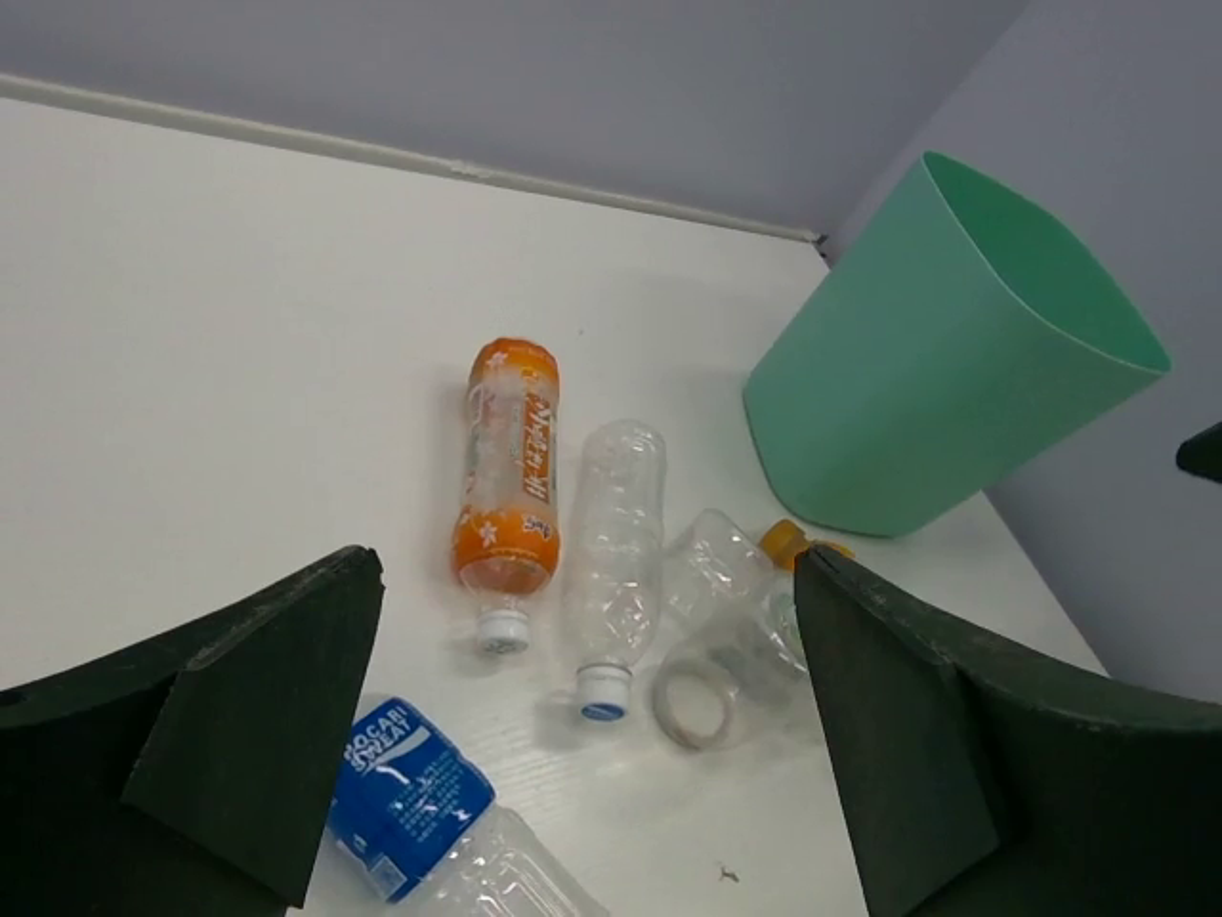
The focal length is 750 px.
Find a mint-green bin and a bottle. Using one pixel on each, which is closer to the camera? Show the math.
Mint-green bin: pixel (969, 335), depth ≈ 50.0 cm
Bottle: pixel (506, 533), depth ≈ 43.5 cm
Comparison: 43.5 < 50.0
Closer to the camera: bottle
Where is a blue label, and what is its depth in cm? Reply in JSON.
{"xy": [409, 793], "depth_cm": 32.2}
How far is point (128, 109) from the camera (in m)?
0.575
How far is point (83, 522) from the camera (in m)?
0.381
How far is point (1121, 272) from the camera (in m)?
0.770
